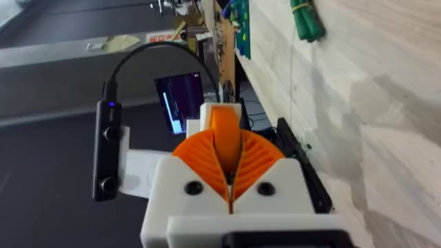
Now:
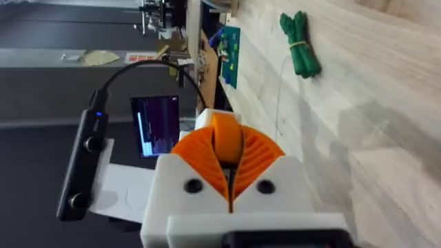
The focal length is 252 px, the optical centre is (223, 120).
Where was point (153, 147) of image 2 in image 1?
[182, 125]
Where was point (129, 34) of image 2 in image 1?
[146, 15]
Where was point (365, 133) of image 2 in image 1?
[369, 93]
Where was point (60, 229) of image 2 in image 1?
[109, 204]
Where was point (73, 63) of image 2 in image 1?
[98, 51]
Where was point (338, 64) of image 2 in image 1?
[341, 23]
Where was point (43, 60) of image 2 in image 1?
[71, 51]
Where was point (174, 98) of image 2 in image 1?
[196, 75]
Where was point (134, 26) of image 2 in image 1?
[151, 5]
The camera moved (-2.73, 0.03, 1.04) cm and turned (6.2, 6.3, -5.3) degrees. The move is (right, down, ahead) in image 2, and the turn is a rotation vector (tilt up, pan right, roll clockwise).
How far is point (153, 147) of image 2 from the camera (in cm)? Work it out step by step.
In image 1: (182, 125)
Lens distortion: small
Without the rotation = (182, 125) rotated by (-6.2, -6.3, 5.3) degrees = (151, 148)
Shift in x = 151 - 153 = -2 px, too small to triangulate
Estimated depth ~ 245.6 cm
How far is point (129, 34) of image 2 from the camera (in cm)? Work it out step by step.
In image 1: (146, 15)
Lens distortion: small
Without the rotation = (146, 15) rotated by (-6.2, -6.3, 5.3) degrees = (127, 35)
Shift in x = 127 - 129 = -2 px, too small to triangulate
Estimated depth ~ 545.9 cm
